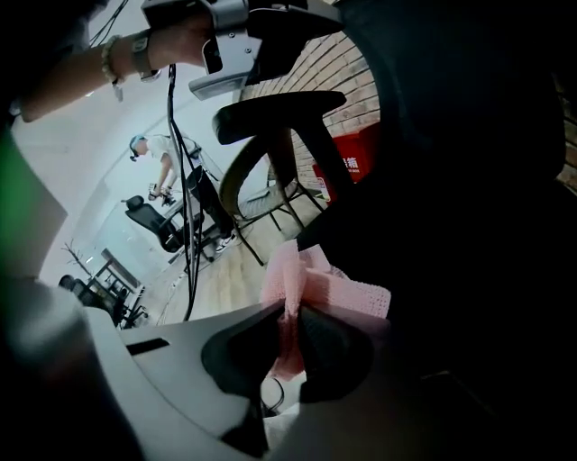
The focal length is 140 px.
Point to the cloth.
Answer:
(315, 287)

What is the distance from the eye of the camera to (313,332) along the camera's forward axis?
3.20 inches

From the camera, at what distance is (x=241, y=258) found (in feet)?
3.540

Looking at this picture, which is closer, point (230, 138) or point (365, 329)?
point (365, 329)

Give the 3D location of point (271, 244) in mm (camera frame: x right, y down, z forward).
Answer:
(-147, 111, 1037)

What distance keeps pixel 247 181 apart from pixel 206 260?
1.662 meters

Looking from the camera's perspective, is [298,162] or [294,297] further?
[298,162]

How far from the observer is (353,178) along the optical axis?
1.709ft

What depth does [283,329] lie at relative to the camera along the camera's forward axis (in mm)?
95

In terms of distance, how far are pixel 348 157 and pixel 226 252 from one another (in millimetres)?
1345

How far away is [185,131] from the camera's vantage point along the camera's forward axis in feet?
5.813

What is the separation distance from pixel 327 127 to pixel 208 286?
1417 millimetres

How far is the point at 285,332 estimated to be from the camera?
95 millimetres

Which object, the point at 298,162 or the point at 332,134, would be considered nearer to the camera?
the point at 332,134

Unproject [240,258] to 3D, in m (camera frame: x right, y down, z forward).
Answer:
(-0.423, 0.241, 1.083)

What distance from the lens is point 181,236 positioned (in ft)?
4.180

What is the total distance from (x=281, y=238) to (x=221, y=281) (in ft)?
1.917

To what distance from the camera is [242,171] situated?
44.4cm
